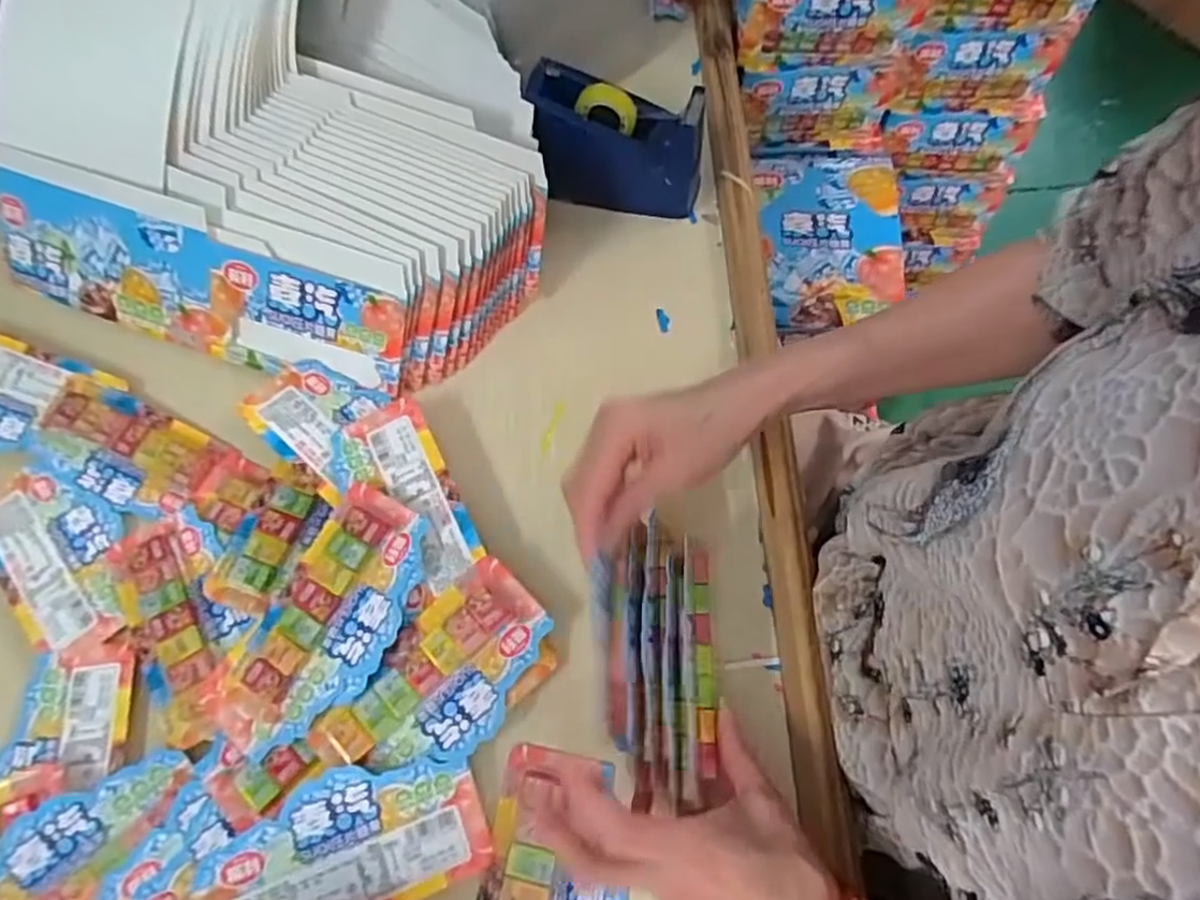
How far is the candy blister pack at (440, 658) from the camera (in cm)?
41.3
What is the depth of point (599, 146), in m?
0.496
